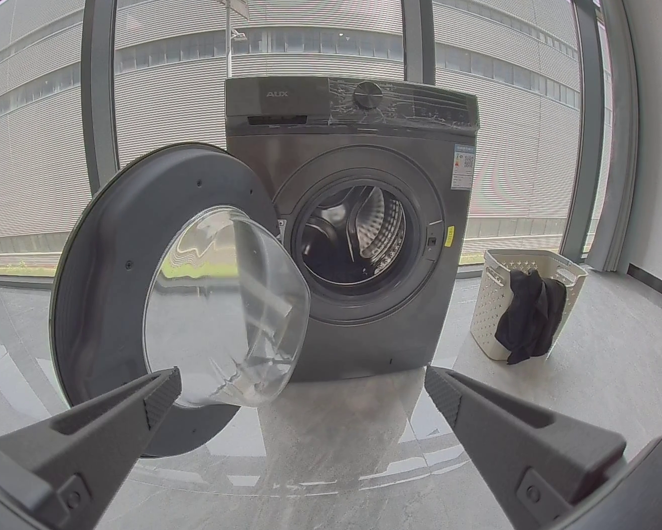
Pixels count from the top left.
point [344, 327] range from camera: 70.7 cm.
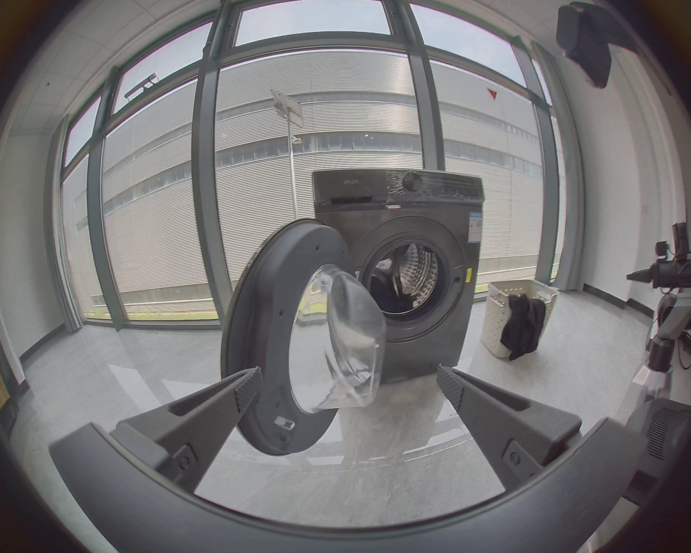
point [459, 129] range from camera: 100.1 cm.
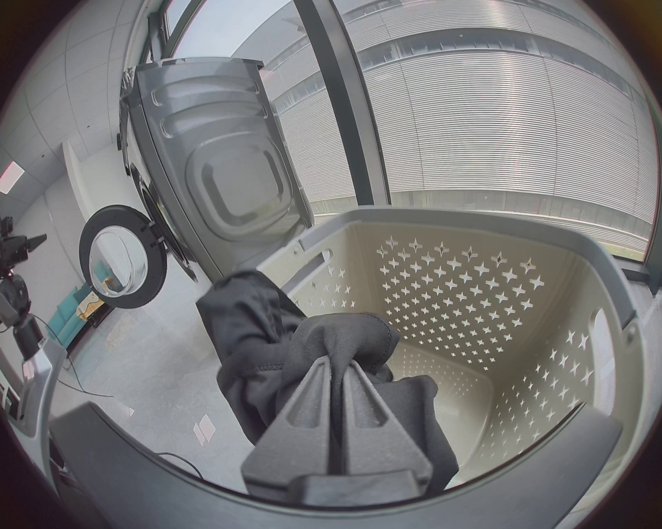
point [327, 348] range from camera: 8.6 cm.
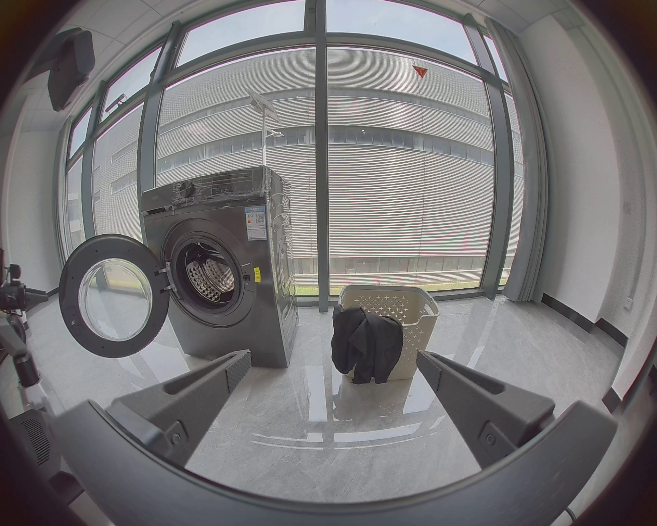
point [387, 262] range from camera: 128.4 cm.
